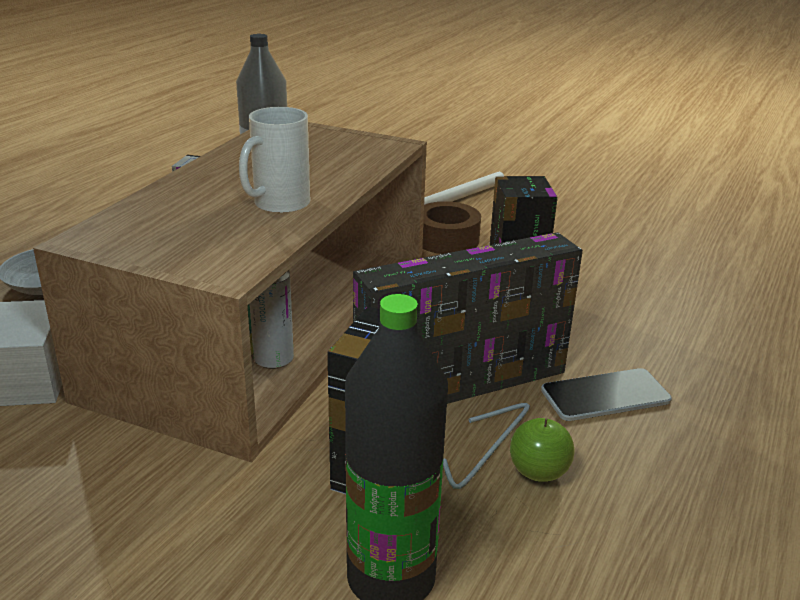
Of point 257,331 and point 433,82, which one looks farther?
point 433,82

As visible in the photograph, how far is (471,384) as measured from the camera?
42.65 inches

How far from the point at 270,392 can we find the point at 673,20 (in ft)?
8.692

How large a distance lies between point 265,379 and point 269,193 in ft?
0.784

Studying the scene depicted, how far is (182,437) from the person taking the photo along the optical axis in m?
1.005

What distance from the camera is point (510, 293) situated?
1038 millimetres

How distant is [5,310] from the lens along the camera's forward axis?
108.7 cm

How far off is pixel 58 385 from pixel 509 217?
639 millimetres

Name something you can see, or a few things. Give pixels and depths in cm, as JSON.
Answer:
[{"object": "bottle", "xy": [394, 459], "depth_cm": 70.9}, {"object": "can", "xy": [273, 325], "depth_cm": 107.6}]

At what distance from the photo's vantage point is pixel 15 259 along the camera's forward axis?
133.0cm

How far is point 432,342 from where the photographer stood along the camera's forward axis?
3.352 feet

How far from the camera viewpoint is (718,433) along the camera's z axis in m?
1.044

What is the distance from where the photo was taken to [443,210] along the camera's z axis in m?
1.508

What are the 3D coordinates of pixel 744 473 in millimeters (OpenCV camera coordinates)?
(399, 201, 982)

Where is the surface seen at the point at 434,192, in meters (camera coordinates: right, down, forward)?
(0.068, -0.213, 1.678)

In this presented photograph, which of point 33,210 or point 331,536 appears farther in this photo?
point 33,210

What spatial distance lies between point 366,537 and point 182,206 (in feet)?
1.670

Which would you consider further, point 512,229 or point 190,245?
point 512,229
